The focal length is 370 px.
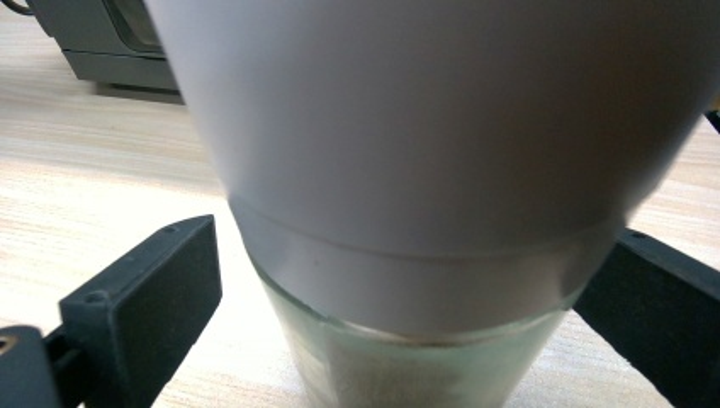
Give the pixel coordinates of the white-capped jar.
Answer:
(425, 170)

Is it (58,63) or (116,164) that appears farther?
(58,63)

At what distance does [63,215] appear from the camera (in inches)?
7.34

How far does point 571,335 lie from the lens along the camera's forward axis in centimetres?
13.4

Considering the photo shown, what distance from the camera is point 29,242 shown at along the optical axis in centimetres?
17.4

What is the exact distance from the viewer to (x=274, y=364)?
0.131 m

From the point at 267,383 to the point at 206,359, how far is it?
0.083 ft

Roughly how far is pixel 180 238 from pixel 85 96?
11.01 inches

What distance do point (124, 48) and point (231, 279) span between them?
7.17 inches

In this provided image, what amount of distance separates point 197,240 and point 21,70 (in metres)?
0.377

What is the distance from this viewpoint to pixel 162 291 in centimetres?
6.8

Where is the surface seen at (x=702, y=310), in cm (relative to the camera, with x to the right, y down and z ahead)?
(5.7, 1.8, 6.1)

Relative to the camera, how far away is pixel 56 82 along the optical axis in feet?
0.986

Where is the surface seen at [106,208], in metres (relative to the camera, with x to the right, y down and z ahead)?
(-0.130, 0.002, 0.188)

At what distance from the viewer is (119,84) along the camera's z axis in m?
0.261

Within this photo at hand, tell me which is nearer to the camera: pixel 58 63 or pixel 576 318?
pixel 576 318

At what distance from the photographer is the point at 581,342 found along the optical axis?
13.1 centimetres

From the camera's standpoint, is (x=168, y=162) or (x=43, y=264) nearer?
(x=43, y=264)
